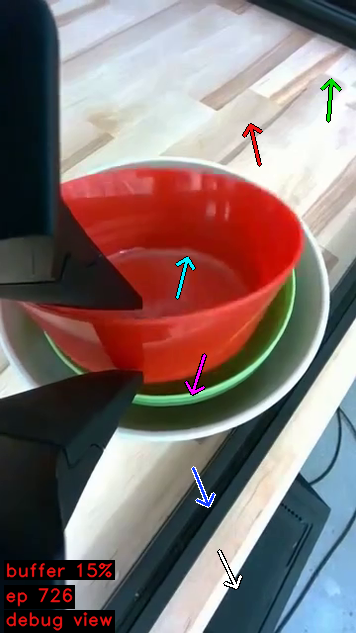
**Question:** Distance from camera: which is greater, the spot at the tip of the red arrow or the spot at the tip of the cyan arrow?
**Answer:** the spot at the tip of the red arrow

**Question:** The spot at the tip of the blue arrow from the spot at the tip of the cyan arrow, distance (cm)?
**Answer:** approximately 12.6 cm

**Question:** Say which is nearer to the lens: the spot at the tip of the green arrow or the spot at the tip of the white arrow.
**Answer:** the spot at the tip of the green arrow

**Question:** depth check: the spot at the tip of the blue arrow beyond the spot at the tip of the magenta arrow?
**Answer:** yes

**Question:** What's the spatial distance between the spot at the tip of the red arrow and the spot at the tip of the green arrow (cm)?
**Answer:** approximately 12.8 cm

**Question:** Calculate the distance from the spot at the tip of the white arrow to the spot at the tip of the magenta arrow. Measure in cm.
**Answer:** approximately 46.1 cm

